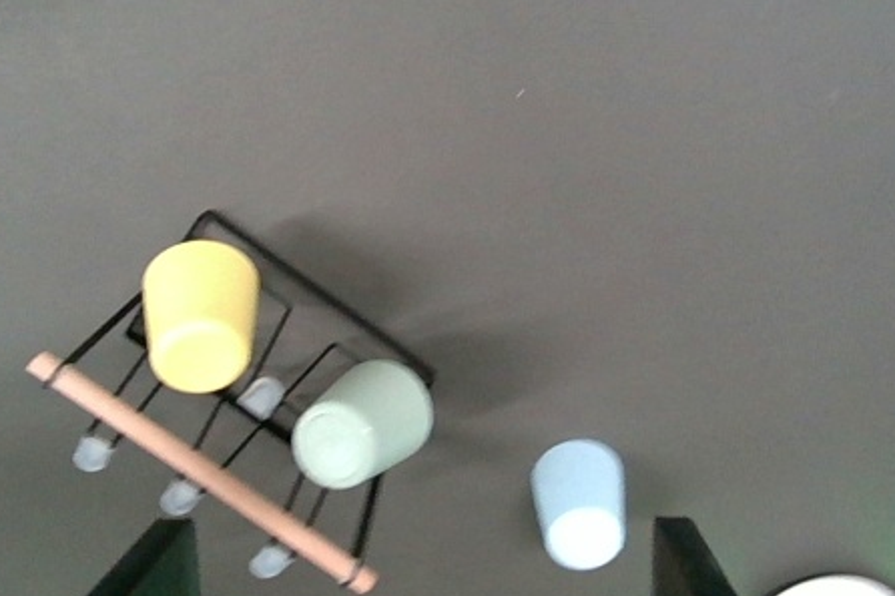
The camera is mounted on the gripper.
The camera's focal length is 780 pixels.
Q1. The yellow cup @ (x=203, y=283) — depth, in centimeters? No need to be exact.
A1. 48 cm

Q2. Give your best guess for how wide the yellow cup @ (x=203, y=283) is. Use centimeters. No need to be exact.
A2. 7 cm

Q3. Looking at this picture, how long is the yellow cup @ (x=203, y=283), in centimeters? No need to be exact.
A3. 10 cm

